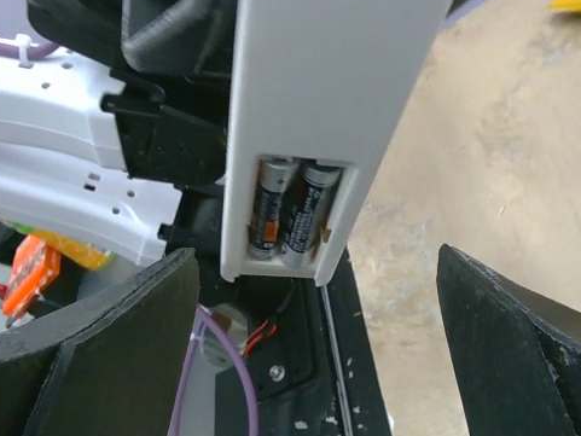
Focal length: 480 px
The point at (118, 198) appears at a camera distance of 365 millimeters.
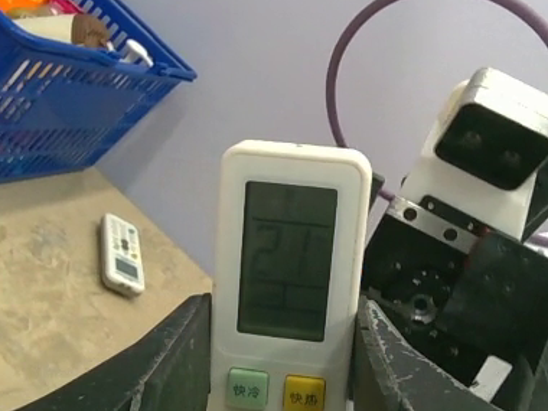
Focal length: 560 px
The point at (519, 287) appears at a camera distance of 234 millimeters.
